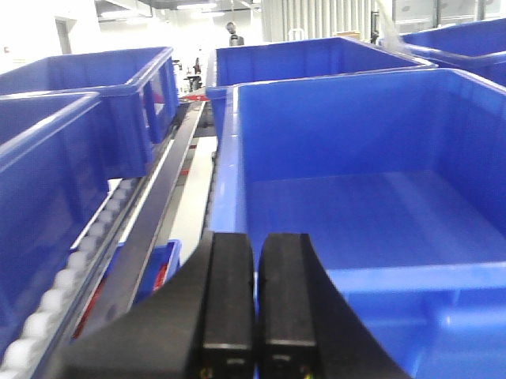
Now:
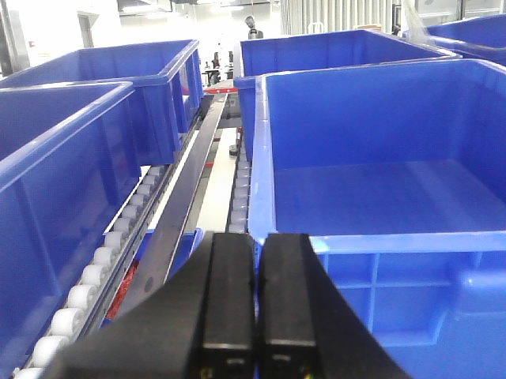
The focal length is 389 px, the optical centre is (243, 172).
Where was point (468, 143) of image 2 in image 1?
[445, 153]
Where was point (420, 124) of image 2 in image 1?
[396, 134]
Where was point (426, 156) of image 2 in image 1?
[403, 167]
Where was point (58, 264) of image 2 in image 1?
[15, 290]
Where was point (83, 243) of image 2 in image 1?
[44, 265]
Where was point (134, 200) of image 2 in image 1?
[102, 217]
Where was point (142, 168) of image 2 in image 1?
[111, 182]
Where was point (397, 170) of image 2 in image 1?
[374, 181]
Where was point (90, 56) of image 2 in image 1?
[60, 64]
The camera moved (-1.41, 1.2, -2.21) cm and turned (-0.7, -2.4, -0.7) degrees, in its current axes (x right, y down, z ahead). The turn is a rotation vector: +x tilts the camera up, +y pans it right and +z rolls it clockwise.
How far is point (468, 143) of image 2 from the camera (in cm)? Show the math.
Match in image 1: (445, 153)
Lens distortion: small
With the camera's turn undone = (445, 153) rotated by (0.7, 2.4, 0.7) degrees = (467, 150)
Parallax in y = 150 - 143 = 7 px, too small to triangulate
Estimated depth ≈ 57.5 cm
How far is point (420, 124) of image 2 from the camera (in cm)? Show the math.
Match in image 1: (396, 134)
Lens distortion: small
With the camera's turn undone = (396, 134) rotated by (0.7, 2.4, 0.7) degrees = (416, 130)
Parallax in y = 130 - 124 = 6 px, too small to triangulate
Estimated depth ≈ 60.2 cm
